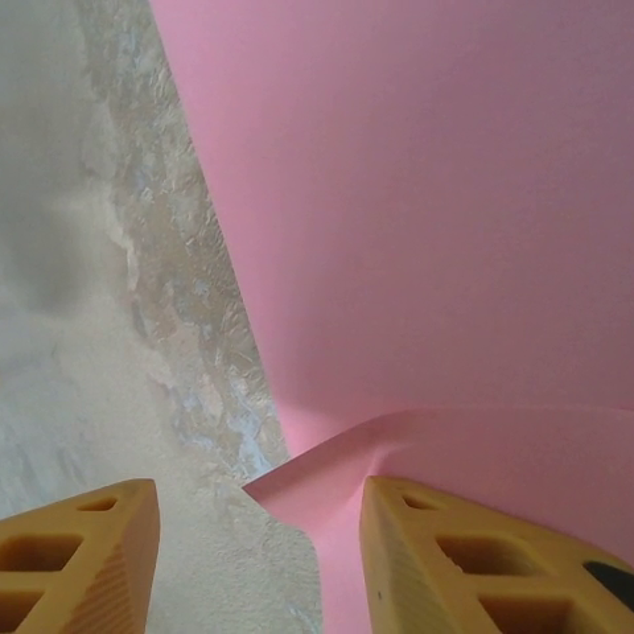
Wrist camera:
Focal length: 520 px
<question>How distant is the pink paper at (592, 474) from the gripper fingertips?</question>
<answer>2.1 in</answer>
